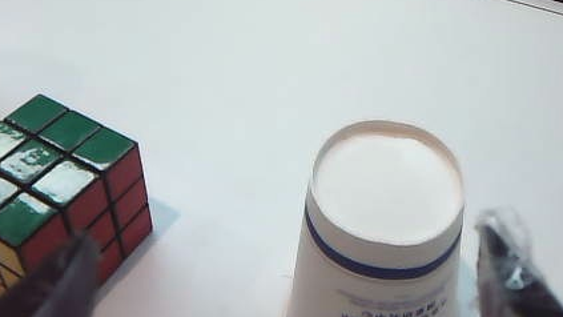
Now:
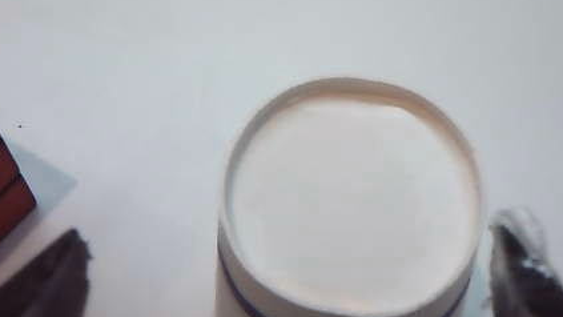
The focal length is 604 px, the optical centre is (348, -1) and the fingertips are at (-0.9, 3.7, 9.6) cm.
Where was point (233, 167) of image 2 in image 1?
[316, 170]
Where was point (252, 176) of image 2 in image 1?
[327, 177]
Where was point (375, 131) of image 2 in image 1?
[399, 153]
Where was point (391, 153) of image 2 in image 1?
[409, 164]
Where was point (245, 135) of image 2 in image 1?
[320, 153]
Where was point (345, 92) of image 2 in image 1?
[380, 130]
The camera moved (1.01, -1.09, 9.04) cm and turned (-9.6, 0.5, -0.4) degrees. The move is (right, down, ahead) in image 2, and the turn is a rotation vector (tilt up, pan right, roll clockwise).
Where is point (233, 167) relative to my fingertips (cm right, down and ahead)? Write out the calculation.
Same point in image 1: (316, 170)
Lens distortion: small
Without the rotation = (316, 170) rotated by (9.6, -0.5, 0.4) degrees = (311, 65)
Disparity in y = 65 − 167 = -102 px
Pixels from centre = 65 − (-1) = 66 px
Depth = (focal length × move down − pixels from centre × move ahead) / disparity = (604 × (-1.09) − 66 × 9.04) / (-102) = (-658.36 − 596.64) / (-102) = -1255 / (-102) = 12.3 cm
Right of the camera = (x − centre x) × depth / focal length = (233 − 348) × 12.3 / 604 = -2.3 cm
Down from the camera = (y − centre y) × depth / focal length = (167 − (-1)) × 12.3 / 604 = 3.4 cm
Offset = (right, down, depth) − fingertips = (-2.3, 3.4, 12.3) − (-0.9, 3.7, 9.6) = (-1.4, -0.3, 2.7) cm
Between the fingers? no
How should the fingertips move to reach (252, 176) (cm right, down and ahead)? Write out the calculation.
Same point in image 1: (327, 177)
Lens distortion: small
Without the rotation = (327, 177) rotated by (9.6, -0.5, 0.4) degrees = (322, 71)
Disparity in y = 71 − 176 = -105 px
Pixels from centre = 71 − (-1) = 72 px
Depth = (focal length × move down − pixels from centre × move ahead) / disparity = (604 × (-1.09) − 72 × 9.04) / (-105) = (-658.36 − 650.88) / (-105) = -1309.24 / (-105) = 12.5 cm
Right of the camera = (x − centre x) × depth / focal length = (252 − 348) × 12.5 / 604 = -2.0 cm
Down from the camera = (y − centre y) × depth / focal length = (176 − (-1)) × 12.5 / 604 = 3.7 cm
Offset = (right, down, depth) − fingertips = (-2.0, 3.7, 12.5) − (-0.9, 3.7, 9.6) = (-1.1, 0.0, 2.9) cm
Between the fingers? no
